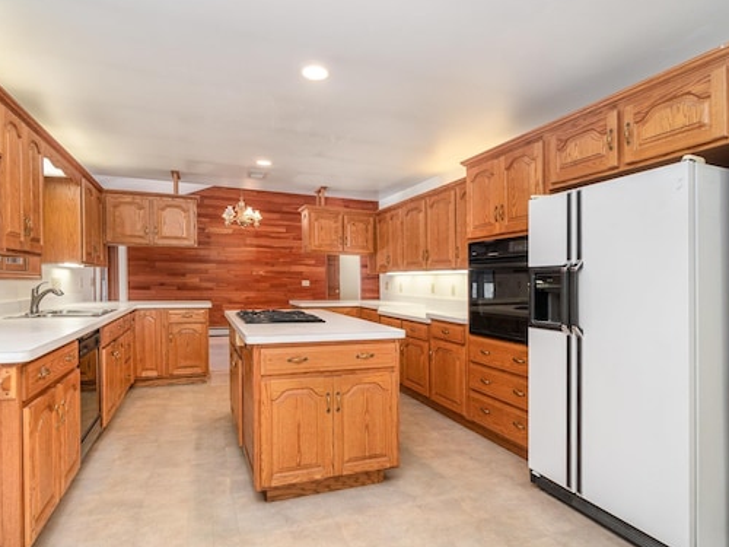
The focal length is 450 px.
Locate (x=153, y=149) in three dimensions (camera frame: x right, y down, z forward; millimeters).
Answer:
(-1998, -1174, 4257)

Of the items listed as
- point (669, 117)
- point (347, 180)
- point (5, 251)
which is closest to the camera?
point (669, 117)

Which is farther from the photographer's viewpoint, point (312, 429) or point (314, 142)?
point (314, 142)

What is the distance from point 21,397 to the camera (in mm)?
1715

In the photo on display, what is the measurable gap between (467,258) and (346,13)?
236 centimetres

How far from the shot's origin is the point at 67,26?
7.14 ft

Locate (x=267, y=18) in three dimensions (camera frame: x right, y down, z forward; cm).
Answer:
(-45, -119, 209)

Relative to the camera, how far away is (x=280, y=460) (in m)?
2.30

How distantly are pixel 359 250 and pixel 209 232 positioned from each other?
3345 mm

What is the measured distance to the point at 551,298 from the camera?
7.75ft

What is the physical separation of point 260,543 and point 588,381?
170 centimetres

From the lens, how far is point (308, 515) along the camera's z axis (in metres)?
2.20

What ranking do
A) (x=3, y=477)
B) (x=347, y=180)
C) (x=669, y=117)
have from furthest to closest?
(x=347, y=180), (x=669, y=117), (x=3, y=477)

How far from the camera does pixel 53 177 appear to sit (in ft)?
12.2

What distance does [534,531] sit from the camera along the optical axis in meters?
2.06

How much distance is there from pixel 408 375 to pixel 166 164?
3397 mm

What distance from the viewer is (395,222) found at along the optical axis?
17.8ft

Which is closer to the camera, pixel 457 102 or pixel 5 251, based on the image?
pixel 5 251

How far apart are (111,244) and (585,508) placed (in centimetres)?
521

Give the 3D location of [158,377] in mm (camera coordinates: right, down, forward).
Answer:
(-2260, 1138, 4891)

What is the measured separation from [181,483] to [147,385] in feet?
8.79

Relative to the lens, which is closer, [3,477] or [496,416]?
[3,477]

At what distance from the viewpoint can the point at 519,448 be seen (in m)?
2.92
